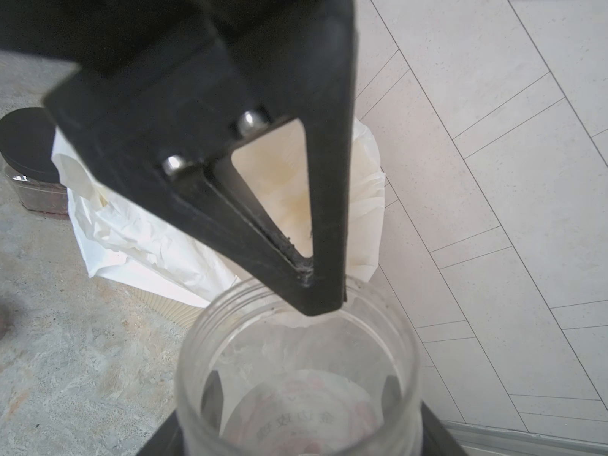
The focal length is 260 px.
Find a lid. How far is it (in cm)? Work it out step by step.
Pixel: (25, 129)
Edges: (22, 108), (28, 177)
Span in pixels = sqrt((28 - 22)^2 + (177 - 108)^2) = 69 px
Actual span ≈ 8.1 cm
Depth = focal length * actual span / span in pixels = 260 * 8.1 / 69 = 30.5 cm
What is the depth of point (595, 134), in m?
0.328
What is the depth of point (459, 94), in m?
0.405
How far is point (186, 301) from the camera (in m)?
0.186
